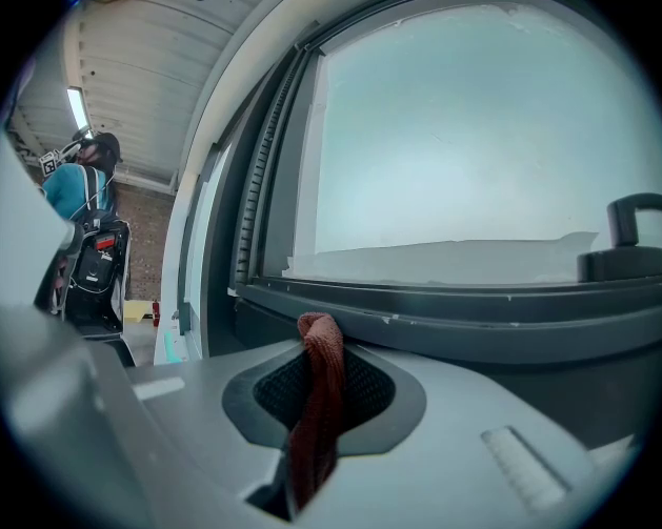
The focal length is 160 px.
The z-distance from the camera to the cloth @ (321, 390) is eighty-eight millimetres.
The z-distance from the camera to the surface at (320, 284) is one hundred thirty-six millimetres.
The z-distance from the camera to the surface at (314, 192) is two hundred forty-two millimetres.
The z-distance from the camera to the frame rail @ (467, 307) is sixty-six millimetres.
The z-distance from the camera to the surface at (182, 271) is one thousand three hundred fifty-seven millimetres.
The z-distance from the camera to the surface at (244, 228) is two hundred six millimetres.
